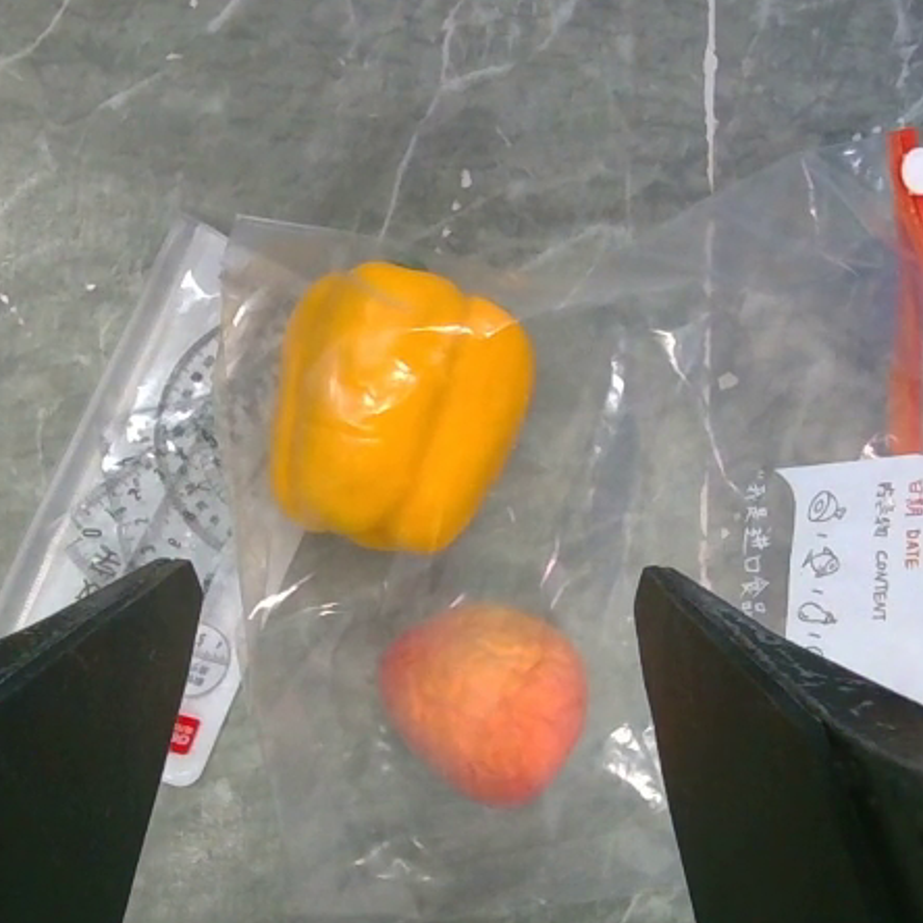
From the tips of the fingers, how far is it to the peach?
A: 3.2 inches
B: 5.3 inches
B
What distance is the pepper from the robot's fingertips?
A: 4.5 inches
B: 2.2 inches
A
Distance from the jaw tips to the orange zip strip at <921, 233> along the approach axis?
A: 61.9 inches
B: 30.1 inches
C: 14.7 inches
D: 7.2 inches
D
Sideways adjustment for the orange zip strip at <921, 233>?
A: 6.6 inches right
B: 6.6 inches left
A
